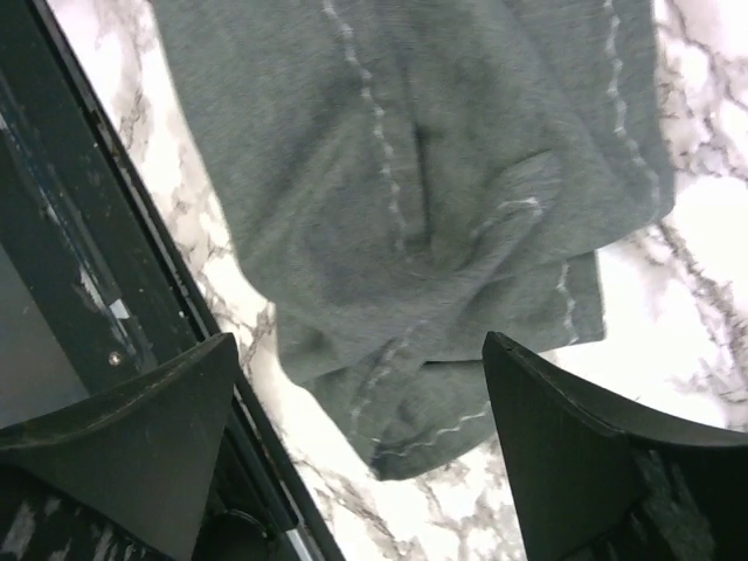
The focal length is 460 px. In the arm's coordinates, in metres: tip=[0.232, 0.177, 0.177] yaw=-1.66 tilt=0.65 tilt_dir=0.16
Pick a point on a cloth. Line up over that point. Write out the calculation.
Cloth: pixel (424, 164)
Going straight down, the gripper lands at: (410, 257)
Gap right in the picture ~ 0.007 m
Gap up in the picture ~ 0.057 m
Picture right, in the arm's axes = (cos(yaw), sin(yaw)) = (cos(-1.66), sin(-1.66)) = (-0.089, -0.996)
Picture up, in the arm's axes = (-sin(yaw), cos(yaw)) = (0.996, -0.089)
Move = gap right * picture right + gap up * picture up = 0.007 * (-0.089, -0.996) + 0.057 * (0.996, -0.089) = (0.056, -0.012) m
Goal = tip + move = (0.232, 0.177) + (0.056, -0.012) = (0.288, 0.165) m
Length of the move = sqrt(0.056**2 + (-0.012)**2) = 0.057 m
Lined up before the move (within 0.02 m)? 0.057 >= 0.02, so no
